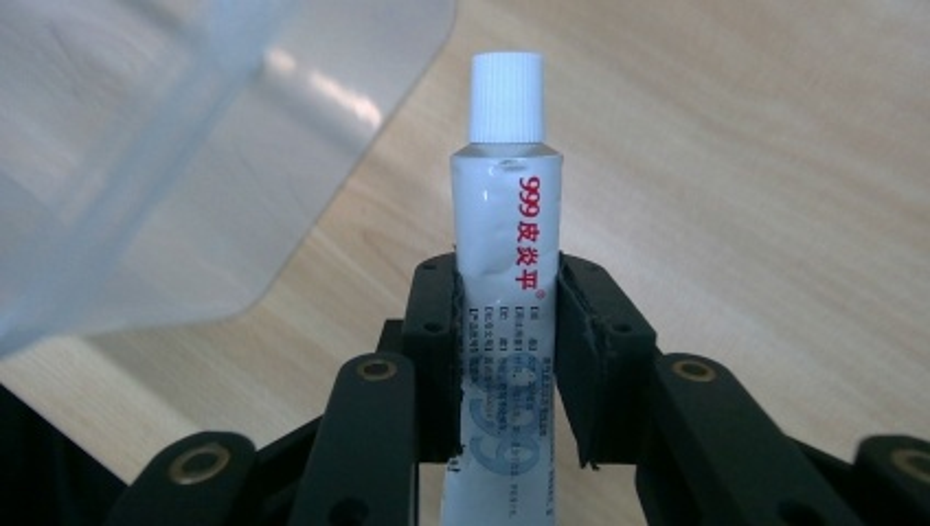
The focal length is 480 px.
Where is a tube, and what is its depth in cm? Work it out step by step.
Location: (505, 272)
Opposite edges: (461, 288), (556, 290)
Size in the image = sqrt((556 - 461)^2 + (290 - 288)^2) = 95 px
Actual size: about 1.8 cm
Depth = focal length * actual size / size in the image = 480 * 1.8 / 95 = 9.1 cm
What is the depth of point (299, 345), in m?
0.187
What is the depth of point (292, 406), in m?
0.185
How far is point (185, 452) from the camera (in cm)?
5.8
